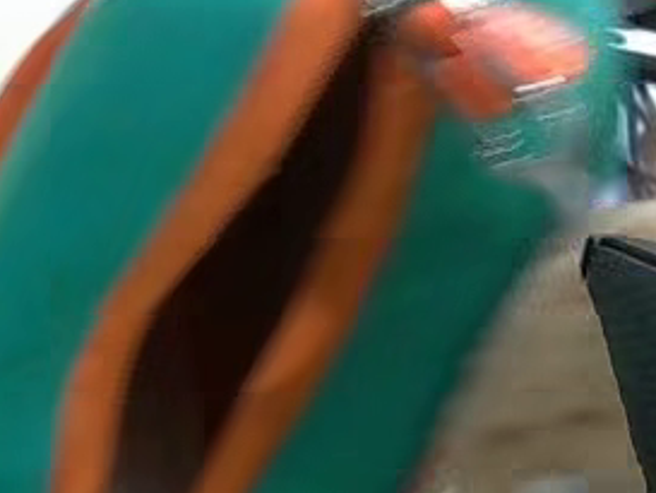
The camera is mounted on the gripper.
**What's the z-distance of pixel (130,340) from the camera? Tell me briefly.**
Pixel (130,340) is at a depth of 9.2 centimeters.

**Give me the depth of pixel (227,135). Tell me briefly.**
The camera is separated from pixel (227,135) by 8.3 centimeters.

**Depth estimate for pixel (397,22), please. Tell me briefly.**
The distance between the lens and pixel (397,22) is 8.9 centimeters.

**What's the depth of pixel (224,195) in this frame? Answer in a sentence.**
From where the picture was taken, pixel (224,195) is about 8.5 centimeters away.

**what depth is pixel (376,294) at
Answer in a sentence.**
From the viewpoint of this photo, pixel (376,294) is 9.6 centimeters away.

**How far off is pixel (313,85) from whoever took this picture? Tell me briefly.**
The image puts pixel (313,85) at a depth of 8.4 centimeters.

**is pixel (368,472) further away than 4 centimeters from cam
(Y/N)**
Y.

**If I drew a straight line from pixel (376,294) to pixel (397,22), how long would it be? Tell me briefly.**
The distance of pixel (376,294) from pixel (397,22) is about 2.7 centimeters.

